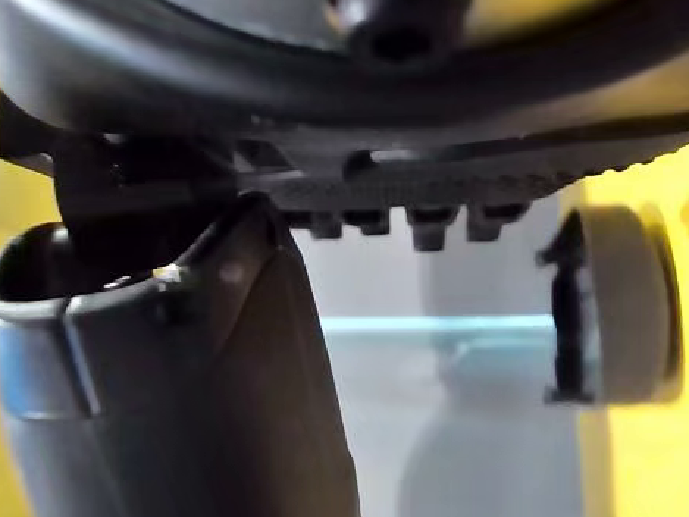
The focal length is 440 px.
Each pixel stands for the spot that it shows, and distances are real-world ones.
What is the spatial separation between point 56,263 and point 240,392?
0.036 meters

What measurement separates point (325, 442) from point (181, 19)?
6.8cm

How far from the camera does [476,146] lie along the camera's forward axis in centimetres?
6.6

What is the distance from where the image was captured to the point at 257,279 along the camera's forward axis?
68 mm

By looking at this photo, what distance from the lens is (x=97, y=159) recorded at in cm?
6.8

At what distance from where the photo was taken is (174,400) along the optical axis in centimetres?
5.5

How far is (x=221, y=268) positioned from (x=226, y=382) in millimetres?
15

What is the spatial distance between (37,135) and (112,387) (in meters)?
0.042

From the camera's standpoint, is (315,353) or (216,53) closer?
(216,53)

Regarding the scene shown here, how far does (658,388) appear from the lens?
21.0 cm

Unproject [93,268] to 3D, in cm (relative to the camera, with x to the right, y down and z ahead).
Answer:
(-4.0, 0.2, 7.1)

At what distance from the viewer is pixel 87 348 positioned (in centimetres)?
5.4

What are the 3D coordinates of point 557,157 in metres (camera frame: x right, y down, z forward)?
(0.032, -0.015, 0.068)

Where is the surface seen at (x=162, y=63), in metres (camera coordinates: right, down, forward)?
(-0.021, -0.023, 0.054)

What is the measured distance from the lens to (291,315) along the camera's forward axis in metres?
0.074

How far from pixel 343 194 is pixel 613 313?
182 millimetres

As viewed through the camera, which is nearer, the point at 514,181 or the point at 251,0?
the point at 251,0

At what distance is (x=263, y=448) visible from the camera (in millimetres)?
64

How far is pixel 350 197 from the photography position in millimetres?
83

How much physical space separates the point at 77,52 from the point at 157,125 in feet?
0.039

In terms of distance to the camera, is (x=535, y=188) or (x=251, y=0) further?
(x=535, y=188)
